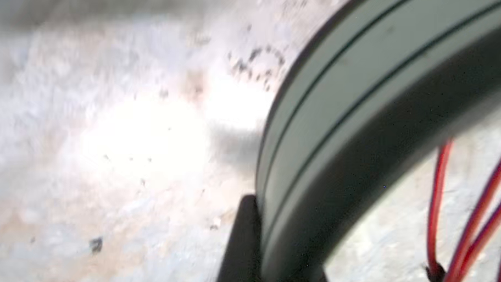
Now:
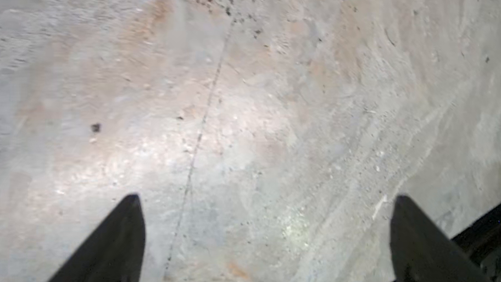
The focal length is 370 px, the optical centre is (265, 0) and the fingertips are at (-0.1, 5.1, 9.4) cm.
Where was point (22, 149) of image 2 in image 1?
out of view
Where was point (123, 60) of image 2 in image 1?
[138, 157]
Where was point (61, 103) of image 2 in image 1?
[47, 215]
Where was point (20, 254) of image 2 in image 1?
out of view
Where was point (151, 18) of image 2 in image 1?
[181, 101]
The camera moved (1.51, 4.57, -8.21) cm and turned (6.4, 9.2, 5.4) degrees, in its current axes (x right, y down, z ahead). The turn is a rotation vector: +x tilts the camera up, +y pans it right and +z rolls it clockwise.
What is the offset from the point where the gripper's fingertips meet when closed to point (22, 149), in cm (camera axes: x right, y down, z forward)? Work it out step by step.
In image 1: out of view, so can't triangulate
Estimated depth: about 18.9 cm
Right of the camera: about -12.4 cm
Down from the camera: about 7.1 cm
From the fingertips = (right, down, depth) - fingertips = (-12.4, 7.1, 18.9) - (-0.1, 5.1, 9.4) = (-12.3, 2.0, 9.5) cm
Between the fingers? no
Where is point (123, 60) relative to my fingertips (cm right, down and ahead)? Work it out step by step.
In image 1: (138, 157)
Lens distortion: small
Corrected for the turn = (138, 157) rotated by (-6.4, -9.2, -5.4) degrees = (77, 238)
Disparity in y = 238 - 60 = 178 px
Pixels from centre = 238 - 0 = 238 px
Depth = (focal length * move down - pixels from centre * move ahead) / disparity = (370 * 4.57 - 238 * (-8.21)) / 178 = (1690.9 - (-1953.98)) / 178 = 3644.88 / 178 = 20.5 cm
Right of the camera: about -7.8 cm
Down from the camera: about 3.1 cm
From the fingertips = (right, down, depth) - fingertips = (-7.8, 3.1, 20.5) - (-0.1, 5.1, 9.4) = (-7.7, -2.0, 11.1) cm
Between the fingers? no
